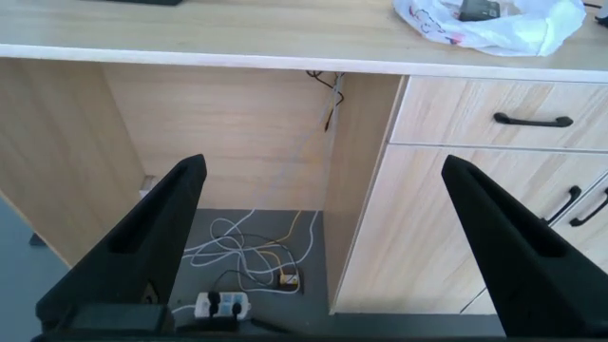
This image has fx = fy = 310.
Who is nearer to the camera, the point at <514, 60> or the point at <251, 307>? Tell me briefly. The point at <514, 60> is nearer the lens.
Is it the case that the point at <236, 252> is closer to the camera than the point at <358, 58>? no
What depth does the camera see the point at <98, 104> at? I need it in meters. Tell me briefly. It's 0.921 meters away.
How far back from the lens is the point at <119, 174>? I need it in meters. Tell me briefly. Its depth is about 1.055 meters.
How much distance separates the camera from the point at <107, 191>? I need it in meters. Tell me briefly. Close to 0.999 meters.
